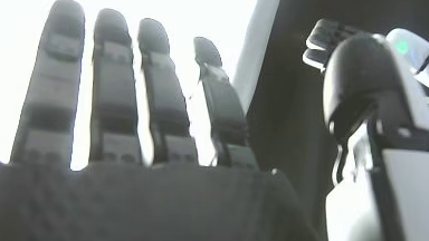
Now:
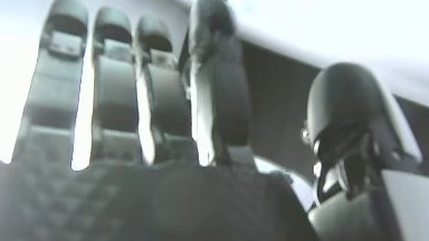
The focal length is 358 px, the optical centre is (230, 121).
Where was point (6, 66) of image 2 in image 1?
out of view
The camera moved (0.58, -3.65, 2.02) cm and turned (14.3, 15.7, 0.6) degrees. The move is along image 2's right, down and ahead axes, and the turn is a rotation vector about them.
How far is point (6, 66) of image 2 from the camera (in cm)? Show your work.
In image 1: out of view, so can't triangulate
Depth by eye: about 39.1 cm
